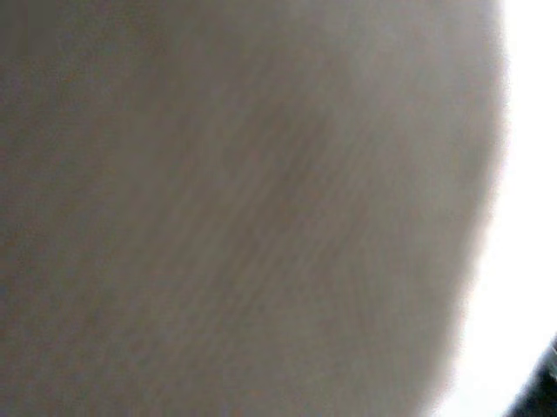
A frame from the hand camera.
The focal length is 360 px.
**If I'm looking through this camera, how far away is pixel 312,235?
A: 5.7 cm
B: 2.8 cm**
A

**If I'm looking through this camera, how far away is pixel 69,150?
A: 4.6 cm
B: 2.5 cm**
A

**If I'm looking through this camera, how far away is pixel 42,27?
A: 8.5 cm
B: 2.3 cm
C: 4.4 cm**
C

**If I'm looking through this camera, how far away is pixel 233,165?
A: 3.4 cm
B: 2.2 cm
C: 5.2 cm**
C

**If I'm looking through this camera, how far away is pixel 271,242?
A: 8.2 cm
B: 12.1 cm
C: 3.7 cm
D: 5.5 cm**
D

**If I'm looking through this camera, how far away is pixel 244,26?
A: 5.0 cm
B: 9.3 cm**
A

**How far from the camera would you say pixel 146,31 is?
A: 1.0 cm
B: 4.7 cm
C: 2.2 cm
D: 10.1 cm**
B

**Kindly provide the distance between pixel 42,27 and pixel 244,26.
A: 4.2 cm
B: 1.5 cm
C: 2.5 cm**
C

